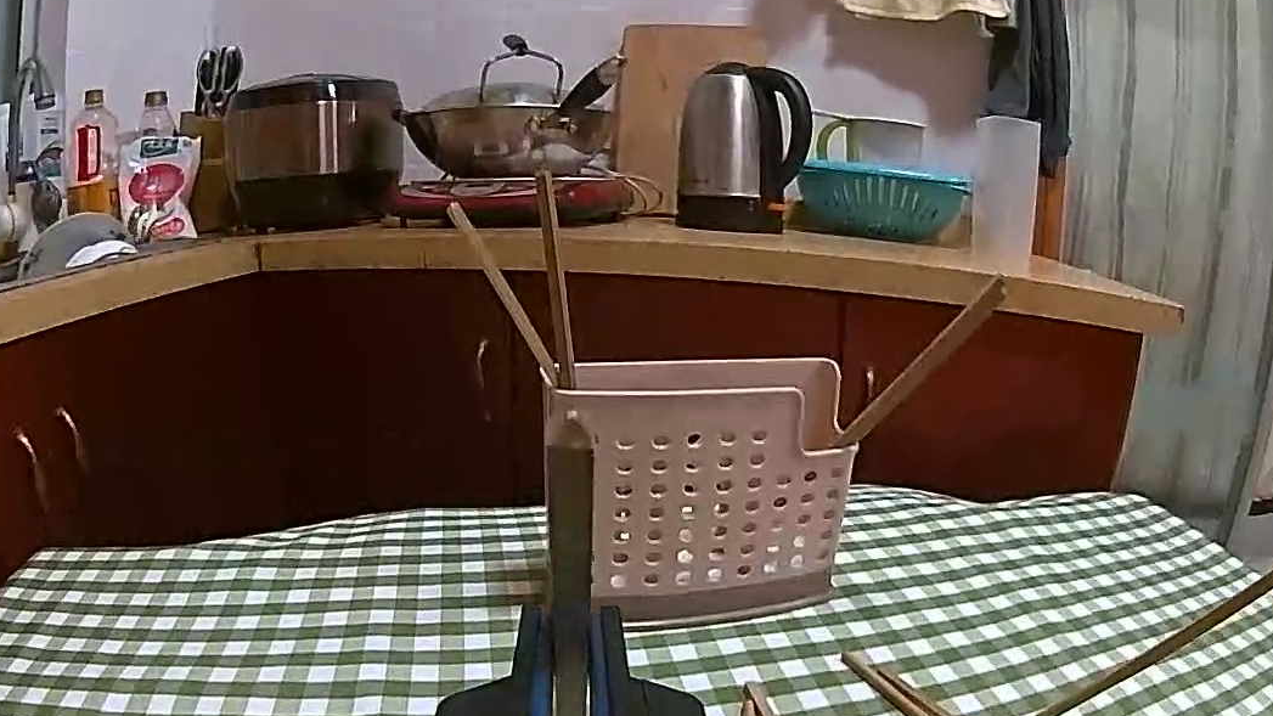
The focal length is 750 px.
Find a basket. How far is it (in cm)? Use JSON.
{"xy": [716, 513], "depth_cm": 41.2}
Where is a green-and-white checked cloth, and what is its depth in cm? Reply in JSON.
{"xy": [122, 689], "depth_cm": 34.3}
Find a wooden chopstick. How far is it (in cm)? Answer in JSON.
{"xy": [986, 299], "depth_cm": 34.8}
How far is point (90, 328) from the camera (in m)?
0.632
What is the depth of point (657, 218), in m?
1.088
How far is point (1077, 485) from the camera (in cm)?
73.0
